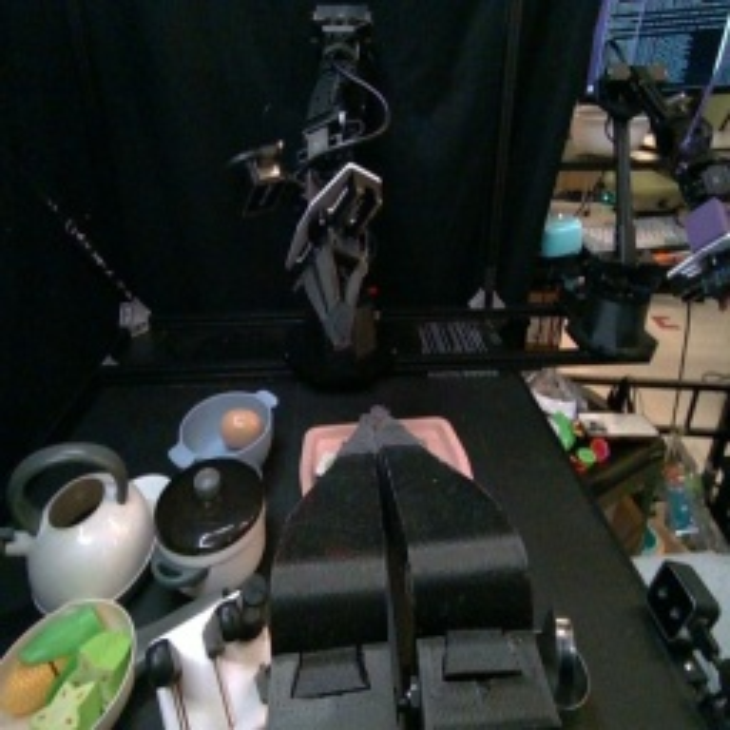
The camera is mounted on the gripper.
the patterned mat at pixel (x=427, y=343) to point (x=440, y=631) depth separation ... not in this picture
